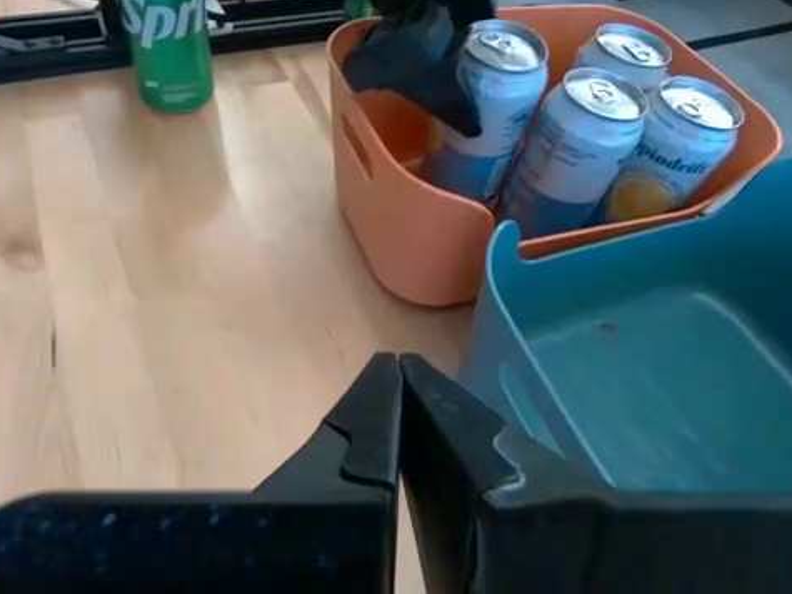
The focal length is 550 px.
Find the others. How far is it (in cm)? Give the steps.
Position in the image: (589, 120)
Opposite edges: (526, 135), (614, 177)
Size in the image = √((614 − 526)² + (177 − 135)²) = 98 px
True size ≈ 6.3 cm
Distance from the camera = focal length × true size / size in the image = 550 × 6.3 / 98 = 35.4 cm
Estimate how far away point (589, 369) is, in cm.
36.4
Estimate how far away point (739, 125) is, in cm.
35.5
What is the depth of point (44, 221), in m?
0.392
